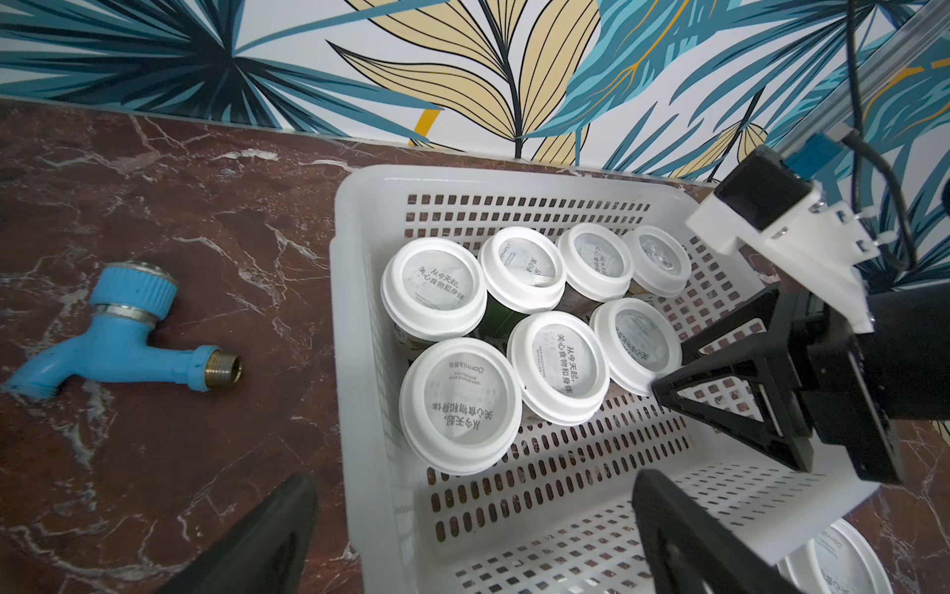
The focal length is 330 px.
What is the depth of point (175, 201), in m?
0.289
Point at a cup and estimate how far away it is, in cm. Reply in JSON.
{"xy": [460, 394], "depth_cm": 19.5}
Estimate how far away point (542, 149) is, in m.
0.511
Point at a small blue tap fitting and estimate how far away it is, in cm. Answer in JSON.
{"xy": [133, 295], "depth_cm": 21.1}
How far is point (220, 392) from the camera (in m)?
0.226
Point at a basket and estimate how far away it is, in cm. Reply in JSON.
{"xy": [529, 526], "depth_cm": 23.4}
